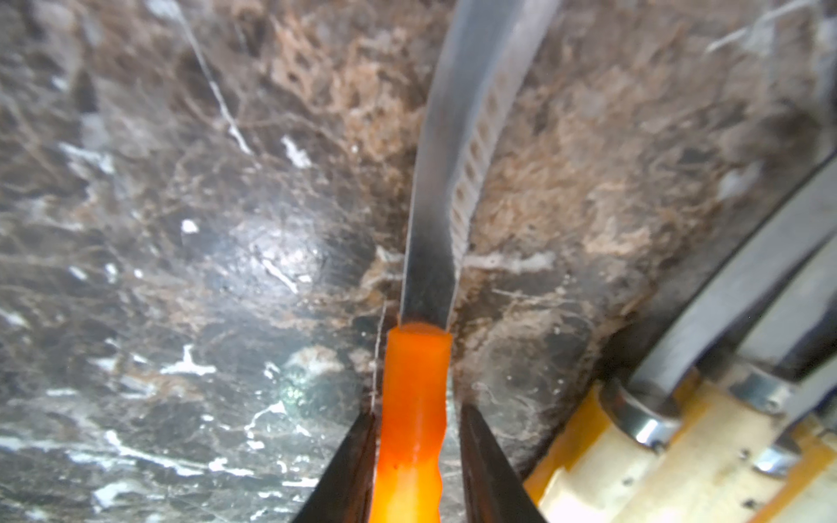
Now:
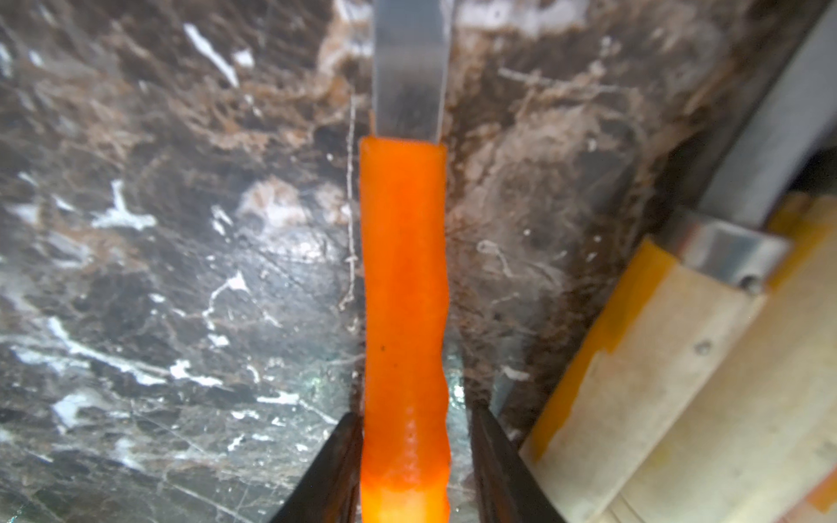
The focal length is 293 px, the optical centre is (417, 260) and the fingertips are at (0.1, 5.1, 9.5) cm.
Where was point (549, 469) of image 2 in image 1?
out of view
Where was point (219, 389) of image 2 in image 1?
[250, 477]
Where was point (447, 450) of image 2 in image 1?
out of view
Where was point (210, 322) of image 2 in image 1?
[250, 433]
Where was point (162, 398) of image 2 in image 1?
[197, 484]
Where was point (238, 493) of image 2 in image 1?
out of view
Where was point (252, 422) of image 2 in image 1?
[275, 499]
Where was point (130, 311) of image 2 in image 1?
[182, 427]
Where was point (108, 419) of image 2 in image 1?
[144, 501]
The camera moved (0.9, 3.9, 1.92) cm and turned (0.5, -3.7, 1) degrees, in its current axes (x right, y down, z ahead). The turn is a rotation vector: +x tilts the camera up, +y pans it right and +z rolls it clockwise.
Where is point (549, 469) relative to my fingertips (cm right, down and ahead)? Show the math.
Match in image 1: out of view, so can't triangulate
Depth by eye ≈ 7.6 cm
Right of the camera ≈ 3.5 cm
Down from the camera ≈ 5.1 cm
From the fingertips = (right, down, depth) − fingertips = (3.5, 5.1, 7.6) − (0.1, 5.1, 9.5) = (3.4, 0.0, -1.9) cm
If I closed now, would that point be between the fingertips? maybe
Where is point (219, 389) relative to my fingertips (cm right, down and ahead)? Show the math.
Match in image 1: (250, 477)
Lens distortion: small, but non-square pixels can throw off triangulation
Depth by eye ≈ 9.2 cm
Right of the camera ≈ -6.2 cm
Down from the camera ≈ 3.8 cm
From the fingertips = (right, down, depth) − fingertips = (-6.2, 3.8, 9.2) − (0.1, 5.1, 9.5) = (-6.3, -1.3, -0.3) cm
If I closed now, would that point be between the fingertips? no
